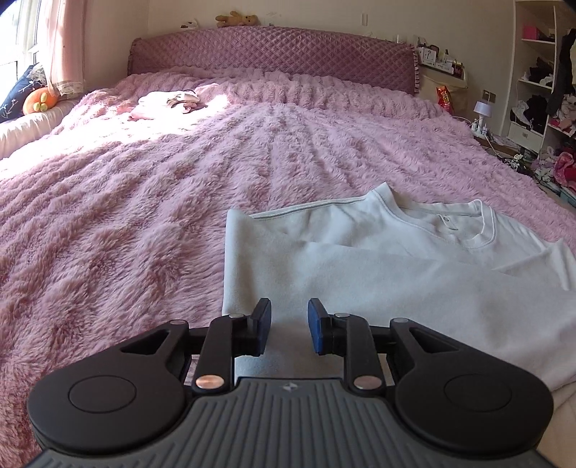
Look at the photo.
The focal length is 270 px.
is the headboard at column 273, row 54 more distant from the lens than the pink furry bedspread at column 143, row 201
(Y/N) Y
Figure out whether the spot at column 85, row 225 or the spot at column 245, row 12 is nearer the camera. the spot at column 85, row 225
Distance between the pink furry bedspread at column 143, row 201 and the spot at column 239, row 278 please
Give it in meters. 0.194 m
Estimate how far from the lens the spot at column 254, row 50 is. Give it in meters. 1.425 m
From this vantage point, how far off is the spot at column 174, row 239, in meters? 0.230 m
Along the viewing direction, how far away is the spot at column 239, row 278, in meters? 0.196 m
